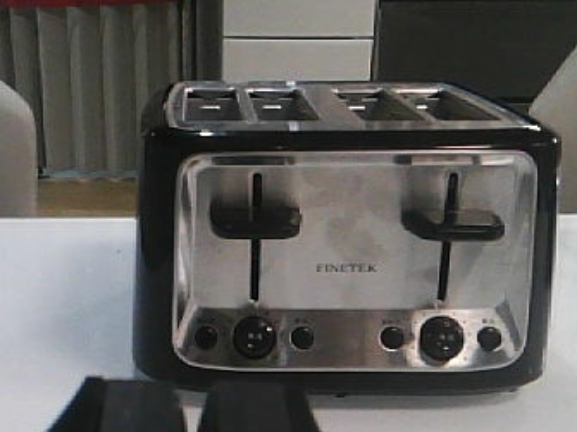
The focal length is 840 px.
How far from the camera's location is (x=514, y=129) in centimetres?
51.2

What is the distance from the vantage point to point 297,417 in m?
0.107

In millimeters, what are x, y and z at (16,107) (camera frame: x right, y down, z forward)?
(-522, -209, 1589)

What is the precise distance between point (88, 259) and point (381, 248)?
0.371 m

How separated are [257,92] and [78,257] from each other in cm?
25.9

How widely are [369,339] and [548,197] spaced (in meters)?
0.134

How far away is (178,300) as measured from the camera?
0.512m

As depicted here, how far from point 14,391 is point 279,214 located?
215 mm

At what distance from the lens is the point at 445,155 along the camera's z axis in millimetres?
500

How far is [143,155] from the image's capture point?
505mm

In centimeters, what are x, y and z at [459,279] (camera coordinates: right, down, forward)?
(10.3, 3.9, 52.7)

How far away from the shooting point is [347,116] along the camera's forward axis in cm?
55.7

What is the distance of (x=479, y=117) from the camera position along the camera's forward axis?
582 mm

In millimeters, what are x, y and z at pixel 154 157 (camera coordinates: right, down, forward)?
(-80, -35, 497)

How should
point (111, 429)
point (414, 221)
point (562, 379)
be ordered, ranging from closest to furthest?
point (111, 429) < point (414, 221) < point (562, 379)

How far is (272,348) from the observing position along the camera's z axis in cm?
52.0

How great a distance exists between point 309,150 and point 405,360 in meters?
0.144

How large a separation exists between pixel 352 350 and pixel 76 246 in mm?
399

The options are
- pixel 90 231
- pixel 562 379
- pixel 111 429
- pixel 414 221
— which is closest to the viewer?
pixel 111 429

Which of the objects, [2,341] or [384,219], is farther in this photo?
[2,341]

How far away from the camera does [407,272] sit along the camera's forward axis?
524 millimetres

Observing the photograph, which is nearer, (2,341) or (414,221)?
(414,221)

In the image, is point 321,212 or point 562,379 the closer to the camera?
point 321,212
